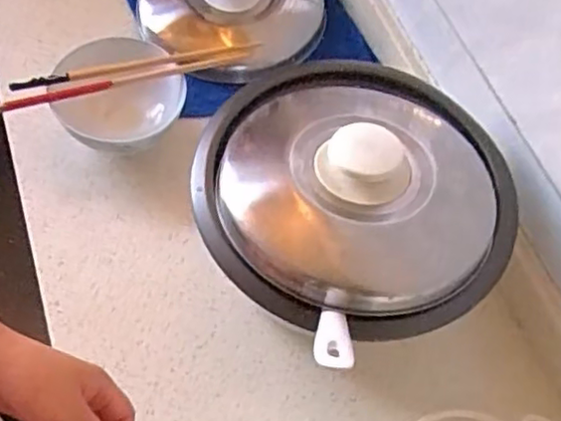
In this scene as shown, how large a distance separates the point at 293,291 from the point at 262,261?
0.030 metres

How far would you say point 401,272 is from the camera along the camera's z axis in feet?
1.445

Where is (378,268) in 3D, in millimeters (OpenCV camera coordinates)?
(64, 38, 439)

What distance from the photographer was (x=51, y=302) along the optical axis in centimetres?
55.5

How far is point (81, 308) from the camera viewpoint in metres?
0.555

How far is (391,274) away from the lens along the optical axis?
0.439 metres

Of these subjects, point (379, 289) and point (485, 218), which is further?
point (485, 218)

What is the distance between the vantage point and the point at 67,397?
0.403 metres

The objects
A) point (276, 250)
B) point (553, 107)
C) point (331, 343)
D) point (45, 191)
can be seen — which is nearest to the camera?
point (331, 343)

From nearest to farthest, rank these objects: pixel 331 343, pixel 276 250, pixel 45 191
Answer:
1. pixel 331 343
2. pixel 276 250
3. pixel 45 191

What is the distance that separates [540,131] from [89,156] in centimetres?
40.3

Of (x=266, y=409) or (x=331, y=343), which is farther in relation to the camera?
(x=266, y=409)

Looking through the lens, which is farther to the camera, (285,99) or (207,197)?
(285,99)

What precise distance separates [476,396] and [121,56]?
43.6 cm

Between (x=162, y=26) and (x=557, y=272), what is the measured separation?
48.2cm

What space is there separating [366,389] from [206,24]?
1.400ft

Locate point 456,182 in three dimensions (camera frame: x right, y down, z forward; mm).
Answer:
(128, -20, 496)

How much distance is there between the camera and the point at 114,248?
1.939 feet

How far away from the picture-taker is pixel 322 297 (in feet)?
1.447

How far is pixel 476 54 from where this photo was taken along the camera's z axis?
1.910ft

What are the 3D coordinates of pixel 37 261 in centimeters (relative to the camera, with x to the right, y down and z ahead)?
(-21.8, 4.5, 56.9)

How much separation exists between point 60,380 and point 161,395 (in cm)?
13.5

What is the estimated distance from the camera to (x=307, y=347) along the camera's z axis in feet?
1.821
